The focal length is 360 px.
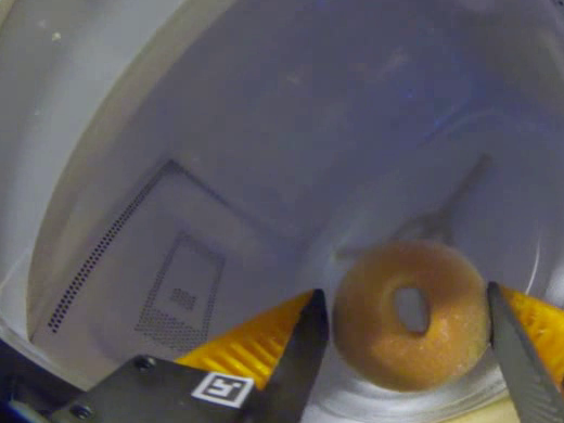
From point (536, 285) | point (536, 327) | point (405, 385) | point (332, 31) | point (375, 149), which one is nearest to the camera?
point (536, 327)

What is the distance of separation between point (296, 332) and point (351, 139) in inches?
8.30

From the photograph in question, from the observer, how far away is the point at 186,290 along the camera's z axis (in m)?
0.24

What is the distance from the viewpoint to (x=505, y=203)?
0.18m

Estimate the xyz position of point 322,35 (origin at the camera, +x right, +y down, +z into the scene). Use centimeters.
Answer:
(2.4, -15.4, 23.9)

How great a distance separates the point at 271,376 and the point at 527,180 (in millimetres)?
193

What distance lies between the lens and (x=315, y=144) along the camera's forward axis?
28.3cm

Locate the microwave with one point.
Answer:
(376, 22)

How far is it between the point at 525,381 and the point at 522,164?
17.3cm

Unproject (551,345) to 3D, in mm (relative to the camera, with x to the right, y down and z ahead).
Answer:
(73, 52, 75)

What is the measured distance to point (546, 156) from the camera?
6.73 inches

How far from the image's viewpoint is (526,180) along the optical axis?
177 mm

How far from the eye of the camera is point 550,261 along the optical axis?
137mm

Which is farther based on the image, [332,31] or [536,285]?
[332,31]

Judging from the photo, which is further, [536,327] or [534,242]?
[534,242]

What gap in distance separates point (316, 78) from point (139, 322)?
0.24 meters

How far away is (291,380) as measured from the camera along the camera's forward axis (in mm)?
98

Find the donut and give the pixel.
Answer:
[411,316]

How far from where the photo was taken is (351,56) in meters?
0.25
